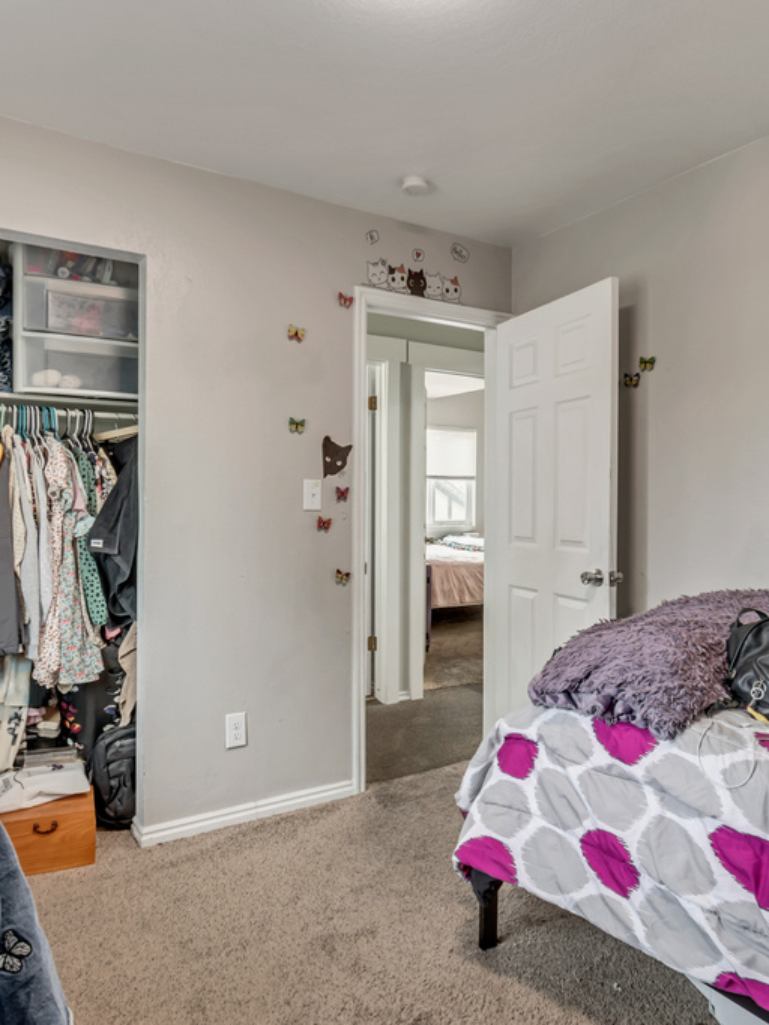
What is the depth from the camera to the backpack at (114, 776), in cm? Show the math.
Edge pixels: (112, 726), (111, 829)
Real span across the view ≈ 36.2 cm
Span in pixels = sqrt((112 - 111)^2 + (829 - 726)^2) = 103 px
Focal length ≈ 670 px
Distance = focal length * real span / span in pixels = 670 * 36.2 / 103 = 235.5 cm
